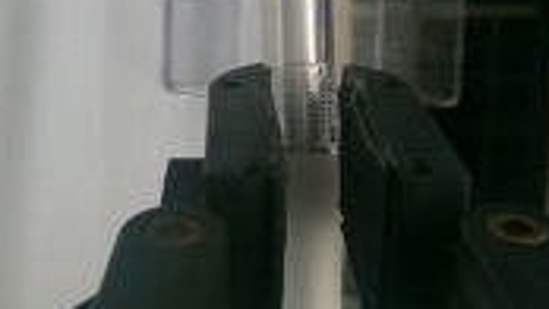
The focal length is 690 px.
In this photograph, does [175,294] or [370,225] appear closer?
[175,294]

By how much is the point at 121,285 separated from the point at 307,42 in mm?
42

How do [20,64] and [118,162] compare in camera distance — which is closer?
[20,64]

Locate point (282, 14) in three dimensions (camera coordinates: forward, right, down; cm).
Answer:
(9.0, 0.1, -1.9)

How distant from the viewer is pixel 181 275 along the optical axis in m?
0.065

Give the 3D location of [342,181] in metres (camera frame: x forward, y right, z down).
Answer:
(0.095, 0.009, 0.003)

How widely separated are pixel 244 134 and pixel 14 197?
0.137 metres

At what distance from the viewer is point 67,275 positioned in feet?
0.736

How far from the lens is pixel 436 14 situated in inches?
10.47

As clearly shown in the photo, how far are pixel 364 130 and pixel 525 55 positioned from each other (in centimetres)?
217.4

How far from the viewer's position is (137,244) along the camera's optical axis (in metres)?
0.069

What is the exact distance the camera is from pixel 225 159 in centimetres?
7.9

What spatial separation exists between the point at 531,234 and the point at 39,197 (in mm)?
167

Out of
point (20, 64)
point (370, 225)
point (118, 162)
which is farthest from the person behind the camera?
point (118, 162)

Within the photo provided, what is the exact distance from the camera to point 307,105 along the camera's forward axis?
0.302 feet

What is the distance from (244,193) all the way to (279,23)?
0.026 m

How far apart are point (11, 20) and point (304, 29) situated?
128 mm

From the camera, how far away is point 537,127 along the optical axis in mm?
2117

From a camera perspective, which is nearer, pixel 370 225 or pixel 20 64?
pixel 370 225

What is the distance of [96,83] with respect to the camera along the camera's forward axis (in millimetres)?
226

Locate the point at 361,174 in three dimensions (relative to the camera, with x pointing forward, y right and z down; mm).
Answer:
(87, 11, 2)

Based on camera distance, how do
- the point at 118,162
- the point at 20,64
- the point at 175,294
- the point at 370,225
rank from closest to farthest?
the point at 175,294 < the point at 370,225 < the point at 20,64 < the point at 118,162

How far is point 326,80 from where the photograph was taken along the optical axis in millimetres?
92
